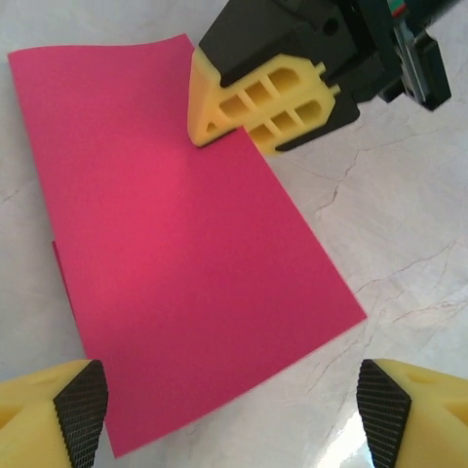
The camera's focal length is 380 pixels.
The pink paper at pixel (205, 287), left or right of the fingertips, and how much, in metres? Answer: Left by 0.009 m.
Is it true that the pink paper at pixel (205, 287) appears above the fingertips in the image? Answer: Yes.
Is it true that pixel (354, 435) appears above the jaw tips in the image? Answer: No.
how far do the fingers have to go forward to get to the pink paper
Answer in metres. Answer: 0.053 m.
